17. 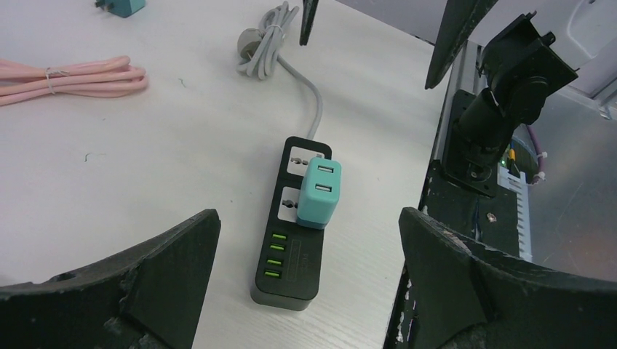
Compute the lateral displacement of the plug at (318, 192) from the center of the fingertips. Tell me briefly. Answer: For the plug at (318, 192): 0.6cm to the right.
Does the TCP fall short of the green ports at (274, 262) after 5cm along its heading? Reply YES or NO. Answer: NO
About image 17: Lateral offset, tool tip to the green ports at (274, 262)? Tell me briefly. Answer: 2.8cm to the left or so.
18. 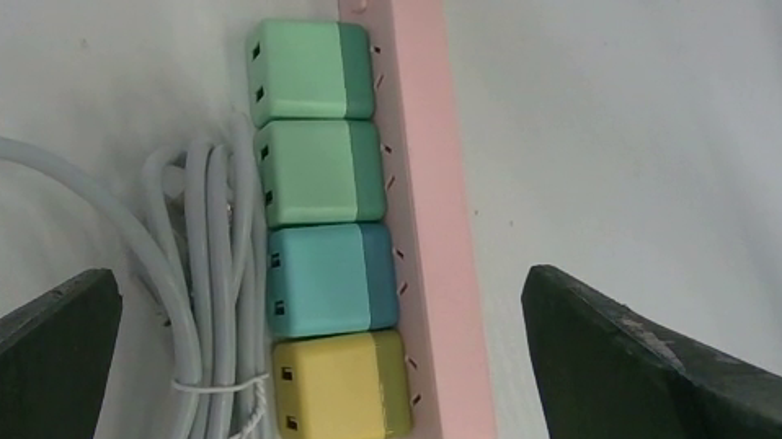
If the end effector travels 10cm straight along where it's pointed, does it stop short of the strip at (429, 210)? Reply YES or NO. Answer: NO
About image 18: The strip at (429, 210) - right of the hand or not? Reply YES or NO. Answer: YES
